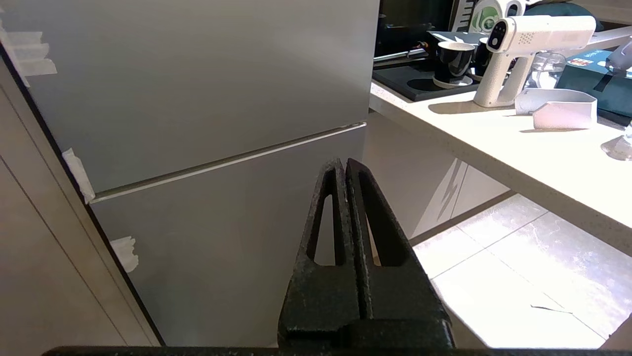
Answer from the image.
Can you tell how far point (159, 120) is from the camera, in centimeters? 55.2 cm
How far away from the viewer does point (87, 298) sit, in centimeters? 75.9 cm
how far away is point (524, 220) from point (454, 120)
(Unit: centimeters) 119.2 cm
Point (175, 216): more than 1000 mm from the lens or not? No
